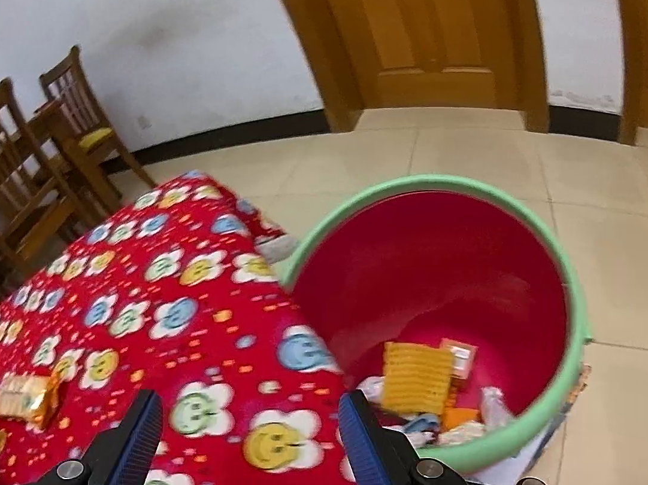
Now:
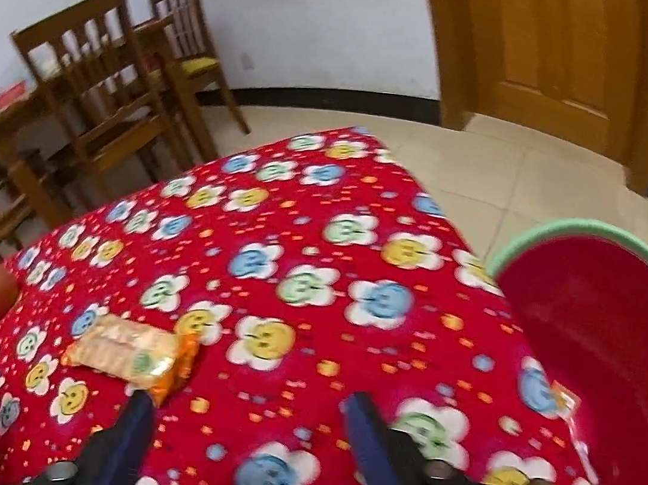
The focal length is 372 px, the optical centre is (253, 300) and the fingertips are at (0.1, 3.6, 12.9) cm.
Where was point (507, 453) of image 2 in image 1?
[269, 411]
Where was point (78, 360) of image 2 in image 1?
out of view
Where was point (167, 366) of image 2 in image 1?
[41, 400]
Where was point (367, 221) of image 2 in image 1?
[176, 255]
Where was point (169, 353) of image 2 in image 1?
[41, 390]
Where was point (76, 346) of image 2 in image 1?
out of view
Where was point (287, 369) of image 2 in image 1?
[112, 384]
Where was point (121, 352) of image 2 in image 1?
[15, 398]
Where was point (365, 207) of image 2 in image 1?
[176, 244]
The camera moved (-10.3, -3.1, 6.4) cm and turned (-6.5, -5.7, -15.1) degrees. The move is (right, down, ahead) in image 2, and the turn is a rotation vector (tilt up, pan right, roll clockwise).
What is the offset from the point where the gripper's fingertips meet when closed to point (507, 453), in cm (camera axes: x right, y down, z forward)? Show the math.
Same point in image 1: (269, 411)
Lens distortion: too large to triangulate
Depth: about 13.0 cm
Right of the camera: about 11.6 cm
Down from the camera: about 7.0 cm
Offset = (right, down, depth) - fingertips = (11.6, 7.0, 13.0) - (0.1, 3.6, 12.9) = (11.5, 3.4, 0.1) cm
Between the fingers? no
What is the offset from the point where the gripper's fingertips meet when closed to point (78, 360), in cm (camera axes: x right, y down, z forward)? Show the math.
Same point in image 1: out of view, so can't triangulate
Depth: about 22.9 cm
Right of the camera: about -11.9 cm
Down from the camera: about 4.1 cm
Offset = (right, down, depth) - fingertips = (-11.9, 4.1, 22.9) - (0.1, 3.6, 12.9) = (-12.0, 0.5, 10.0) cm
Between the fingers? no
